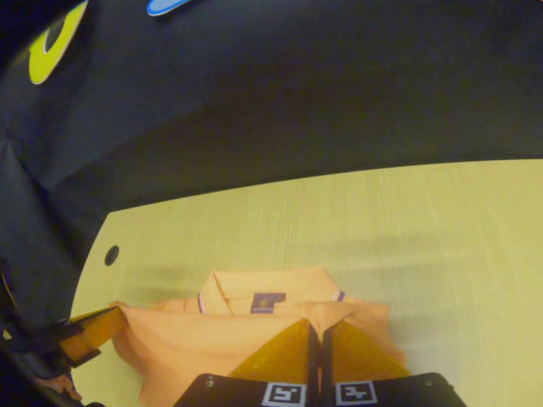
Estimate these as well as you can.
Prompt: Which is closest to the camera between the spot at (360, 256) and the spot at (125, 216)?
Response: The spot at (360, 256) sits closer.

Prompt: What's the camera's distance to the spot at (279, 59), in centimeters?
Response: I'd estimate 23.4 centimetres.

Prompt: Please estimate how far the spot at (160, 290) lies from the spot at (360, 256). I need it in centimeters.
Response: Estimated: 31.3 centimetres.

